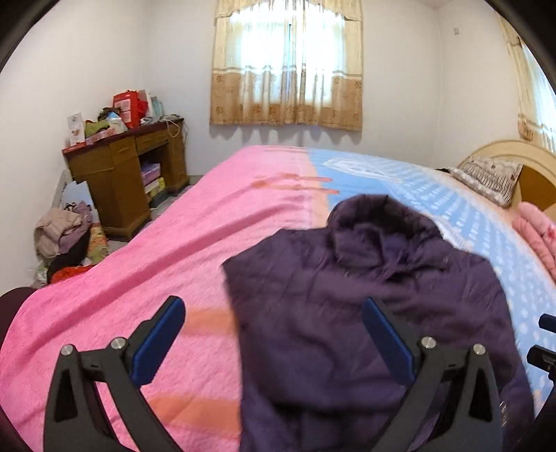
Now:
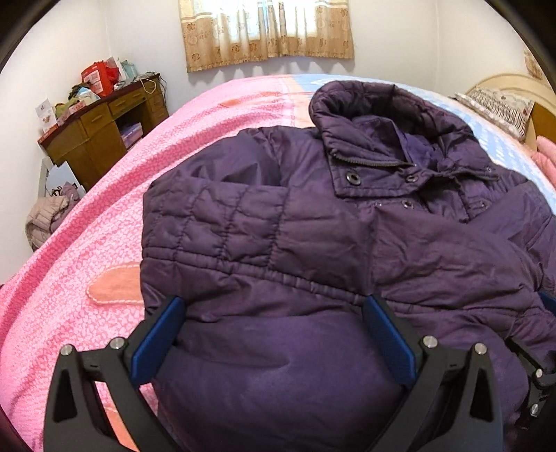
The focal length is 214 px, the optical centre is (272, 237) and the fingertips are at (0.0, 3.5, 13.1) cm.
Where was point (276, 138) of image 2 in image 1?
[303, 241]
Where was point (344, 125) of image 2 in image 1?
[348, 240]
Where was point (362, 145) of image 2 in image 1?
[357, 252]
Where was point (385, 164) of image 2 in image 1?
[368, 266]
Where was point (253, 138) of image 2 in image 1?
[288, 238]
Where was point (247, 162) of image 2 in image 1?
[290, 260]
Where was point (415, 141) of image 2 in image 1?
[394, 242]
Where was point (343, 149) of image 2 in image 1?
[345, 257]
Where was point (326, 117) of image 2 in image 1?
[337, 232]
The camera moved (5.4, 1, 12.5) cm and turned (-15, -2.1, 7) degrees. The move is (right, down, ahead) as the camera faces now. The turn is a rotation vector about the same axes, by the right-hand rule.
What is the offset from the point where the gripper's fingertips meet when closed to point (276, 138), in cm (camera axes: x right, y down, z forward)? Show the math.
In image 1: (303, 241)
Lens distortion: too large to triangulate
Estimated depth ≈ 21.7 cm
Right of the camera ≈ 0.4 cm
Down from the camera ≈ -10.9 cm
From the fingertips = (right, down, depth) − fingertips = (0.4, -10.9, 21.7) − (0.0, 3.5, 13.1) = (0.4, -14.4, 8.6) cm
If I closed now, would that point be between the fingertips? no
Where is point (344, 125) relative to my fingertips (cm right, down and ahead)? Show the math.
In image 1: (348, 240)
Lens distortion: too large to triangulate
Estimated depth ≈ 20.1 cm
Right of the camera ≈ 7.9 cm
Down from the camera ≈ -12.3 cm
From the fingertips = (right, down, depth) − fingertips = (7.9, -12.3, 20.1) − (0.0, 3.5, 13.1) = (7.9, -15.8, 7.0) cm
If I closed now, would that point be between the fingertips? no
